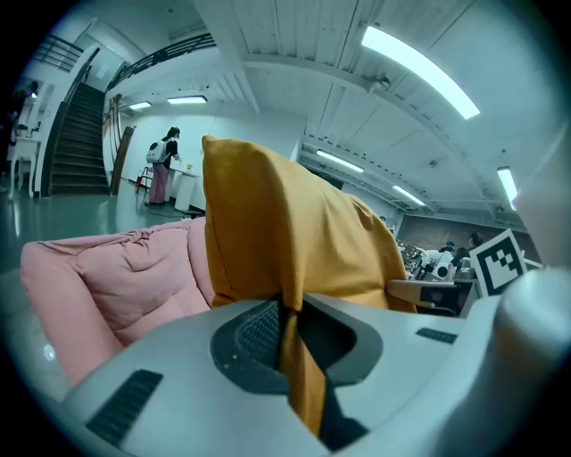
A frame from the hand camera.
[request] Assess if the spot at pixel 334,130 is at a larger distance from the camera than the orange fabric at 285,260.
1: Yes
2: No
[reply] 1
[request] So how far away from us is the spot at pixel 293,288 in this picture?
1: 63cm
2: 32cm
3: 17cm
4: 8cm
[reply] 4
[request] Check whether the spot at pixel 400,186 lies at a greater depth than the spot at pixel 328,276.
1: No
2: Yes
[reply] 2
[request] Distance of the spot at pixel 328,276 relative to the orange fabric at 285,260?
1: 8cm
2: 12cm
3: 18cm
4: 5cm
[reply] 4
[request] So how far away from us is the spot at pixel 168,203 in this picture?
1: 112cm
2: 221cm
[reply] 2
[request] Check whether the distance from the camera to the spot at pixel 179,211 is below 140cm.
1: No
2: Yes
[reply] 1
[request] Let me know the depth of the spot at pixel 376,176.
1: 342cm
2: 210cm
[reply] 1
